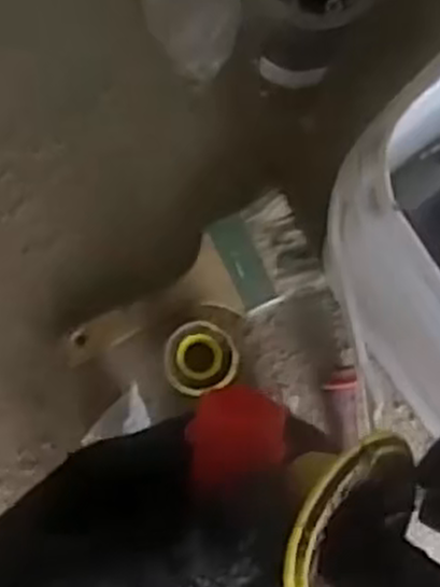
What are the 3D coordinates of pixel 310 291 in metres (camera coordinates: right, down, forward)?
(0.066, 0.000, 0.640)

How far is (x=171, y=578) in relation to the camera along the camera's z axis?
20.6 cm

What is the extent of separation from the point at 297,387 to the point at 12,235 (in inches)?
9.41

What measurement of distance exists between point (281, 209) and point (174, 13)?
149mm

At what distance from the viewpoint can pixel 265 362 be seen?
2.124 ft

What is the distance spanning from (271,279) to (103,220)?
13.1cm

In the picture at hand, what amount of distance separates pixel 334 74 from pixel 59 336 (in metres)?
0.275

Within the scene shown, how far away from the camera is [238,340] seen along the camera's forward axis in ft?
2.132

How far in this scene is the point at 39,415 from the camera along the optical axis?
63.1 cm

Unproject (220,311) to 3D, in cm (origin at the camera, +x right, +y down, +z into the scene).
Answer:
(0.0, 1.5, 64.2)

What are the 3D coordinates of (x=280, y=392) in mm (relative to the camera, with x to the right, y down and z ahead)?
(45, 75, 642)

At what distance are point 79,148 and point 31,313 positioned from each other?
0.417ft

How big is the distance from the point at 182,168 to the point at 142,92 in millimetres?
62

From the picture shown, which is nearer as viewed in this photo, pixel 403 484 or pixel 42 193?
pixel 403 484

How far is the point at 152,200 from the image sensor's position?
0.642m

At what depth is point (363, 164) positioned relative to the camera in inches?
16.26

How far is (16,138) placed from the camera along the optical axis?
651 mm

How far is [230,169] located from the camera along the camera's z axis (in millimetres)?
645

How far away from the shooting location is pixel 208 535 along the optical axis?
0.212 m

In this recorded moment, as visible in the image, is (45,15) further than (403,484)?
Yes
